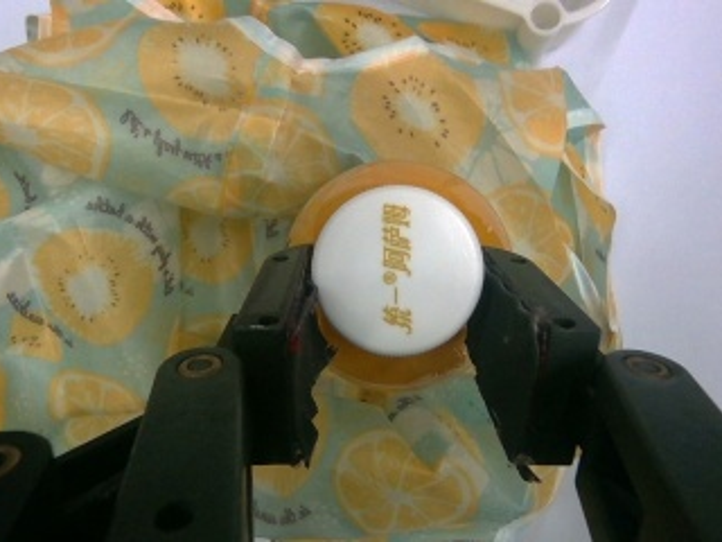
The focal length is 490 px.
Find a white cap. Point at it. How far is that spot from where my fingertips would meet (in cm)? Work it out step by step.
Where the fingertips would meet: at (394, 299), depth ≈ 11.2 cm
White cap: at (398, 254), depth ≈ 9.0 cm
Forward = object depth - fingertip depth = 9.0 - 11.2 = -2.2 cm
Right of the fingertips ≈ -0.1 cm
Down from the fingertips ≈ -1.0 cm
Straight-line distance = √(forward² + right² + down²) = √((-2.2)² + (-0.1)² + (-1.0)²) = 2.4 cm
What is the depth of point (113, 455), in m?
0.067
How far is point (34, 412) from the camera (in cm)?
20.5
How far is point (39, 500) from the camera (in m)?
0.054
